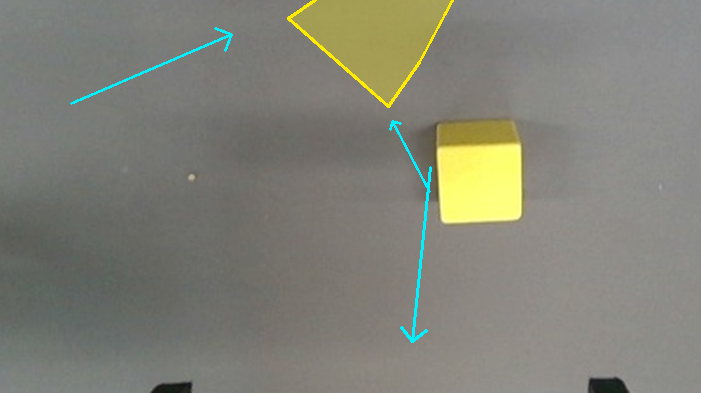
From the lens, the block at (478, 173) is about 0.396m away.
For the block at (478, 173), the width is 0.051m.
